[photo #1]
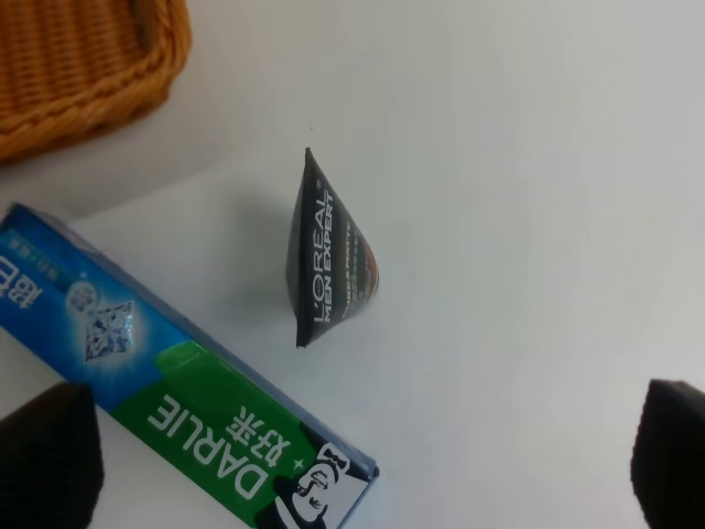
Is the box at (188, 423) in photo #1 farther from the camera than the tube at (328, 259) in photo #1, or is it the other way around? the box
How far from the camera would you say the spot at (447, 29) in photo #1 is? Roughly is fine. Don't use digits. forty centimetres
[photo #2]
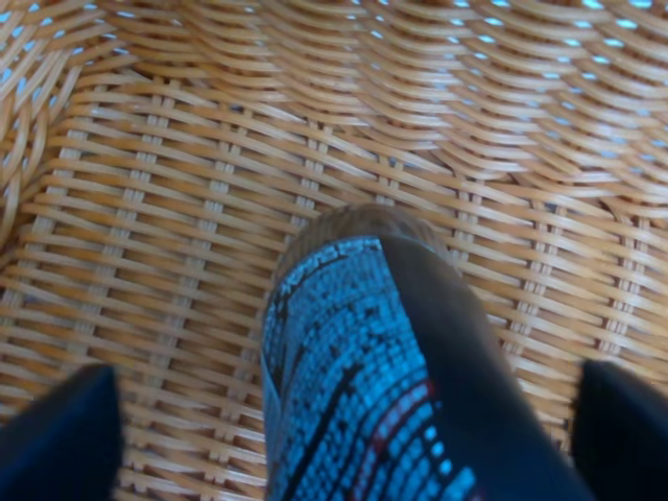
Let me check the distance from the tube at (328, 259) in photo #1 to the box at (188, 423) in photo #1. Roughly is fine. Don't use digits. twelve centimetres
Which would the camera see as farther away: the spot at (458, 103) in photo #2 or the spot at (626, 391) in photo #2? the spot at (458, 103) in photo #2
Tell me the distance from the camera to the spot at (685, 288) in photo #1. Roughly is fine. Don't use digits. thirty-seven centimetres
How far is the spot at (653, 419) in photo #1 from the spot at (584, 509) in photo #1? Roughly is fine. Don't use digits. twenty-seven centimetres
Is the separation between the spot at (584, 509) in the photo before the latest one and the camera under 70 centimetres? yes
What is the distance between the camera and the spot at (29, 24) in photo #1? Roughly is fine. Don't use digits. forty centimetres
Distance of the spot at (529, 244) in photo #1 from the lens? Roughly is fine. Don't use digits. thirty-eight centimetres
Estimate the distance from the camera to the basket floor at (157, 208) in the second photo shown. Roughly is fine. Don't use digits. eighteen centimetres
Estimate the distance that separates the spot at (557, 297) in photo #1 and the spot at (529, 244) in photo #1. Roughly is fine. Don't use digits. three centimetres
